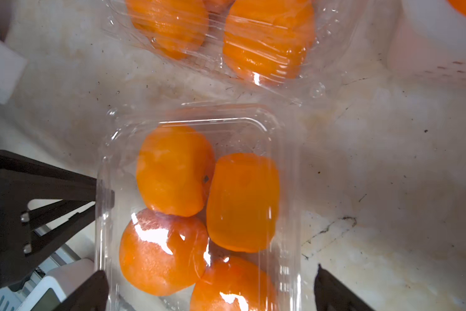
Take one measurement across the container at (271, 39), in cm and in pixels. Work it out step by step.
Real span ≈ 25.2 cm
Edges: (120, 40), (349, 40)
Apparent span = 349 - 120 = 229 px
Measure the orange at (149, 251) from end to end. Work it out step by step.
Real span ≈ 7.3 cm
Edges: (119, 246), (205, 262)
Apparent span = √((205 - 119)² + (262 - 246)²) = 87 px
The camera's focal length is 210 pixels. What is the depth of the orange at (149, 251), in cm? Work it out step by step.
Depth = focal length × real span / apparent span = 210 × 7.3 / 87 = 17.6 cm
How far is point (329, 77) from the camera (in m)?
0.201
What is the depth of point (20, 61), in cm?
12.8
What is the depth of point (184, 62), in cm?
23.9
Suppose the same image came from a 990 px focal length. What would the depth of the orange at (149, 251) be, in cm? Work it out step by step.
Depth = focal length × real span / apparent span = 990 × 7.3 / 87 = 83.1 cm
